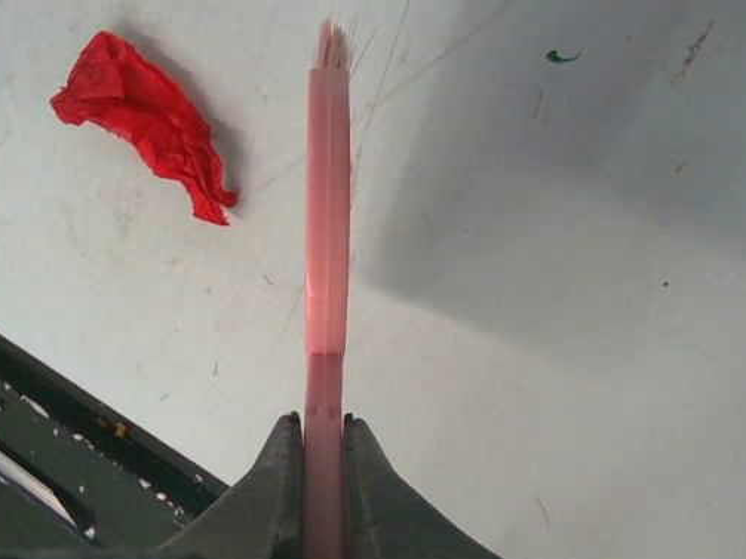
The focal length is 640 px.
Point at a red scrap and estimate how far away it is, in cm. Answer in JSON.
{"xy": [119, 95], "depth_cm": 31.4}
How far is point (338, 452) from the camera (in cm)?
11.6
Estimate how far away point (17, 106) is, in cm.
36.4
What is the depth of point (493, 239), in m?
0.272
